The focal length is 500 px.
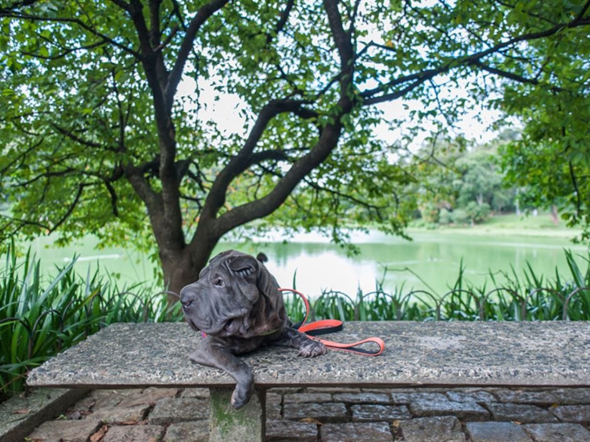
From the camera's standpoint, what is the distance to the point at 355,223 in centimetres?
754

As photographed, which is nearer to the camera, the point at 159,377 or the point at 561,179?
the point at 159,377

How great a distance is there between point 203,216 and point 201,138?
1101mm

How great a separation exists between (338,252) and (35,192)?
1302 cm

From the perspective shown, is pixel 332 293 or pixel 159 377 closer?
pixel 159 377

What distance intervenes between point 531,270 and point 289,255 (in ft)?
43.5

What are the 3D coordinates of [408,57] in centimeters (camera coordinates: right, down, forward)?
(105, -152, 469)

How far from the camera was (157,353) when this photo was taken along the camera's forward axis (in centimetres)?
240

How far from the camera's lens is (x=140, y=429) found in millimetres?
2879

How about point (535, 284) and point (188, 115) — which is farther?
point (188, 115)

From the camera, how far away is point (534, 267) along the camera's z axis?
51.4 ft

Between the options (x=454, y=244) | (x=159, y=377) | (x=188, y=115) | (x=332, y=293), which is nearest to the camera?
(x=159, y=377)

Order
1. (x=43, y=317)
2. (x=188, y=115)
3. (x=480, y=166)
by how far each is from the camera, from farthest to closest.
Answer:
(x=480, y=166), (x=188, y=115), (x=43, y=317)

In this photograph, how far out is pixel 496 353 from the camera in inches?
92.5

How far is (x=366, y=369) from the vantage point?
80.3 inches

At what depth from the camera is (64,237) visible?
22.2ft

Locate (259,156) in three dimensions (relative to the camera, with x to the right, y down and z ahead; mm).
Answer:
(-430, -776, 6082)

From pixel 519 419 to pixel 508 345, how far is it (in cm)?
77

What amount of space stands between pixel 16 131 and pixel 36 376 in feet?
12.8

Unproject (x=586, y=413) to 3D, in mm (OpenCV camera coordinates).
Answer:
(1771, 1172, 3079)

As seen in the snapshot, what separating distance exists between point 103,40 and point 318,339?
3110 mm

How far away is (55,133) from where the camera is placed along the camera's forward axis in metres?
5.67

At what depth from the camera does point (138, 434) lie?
9.18ft
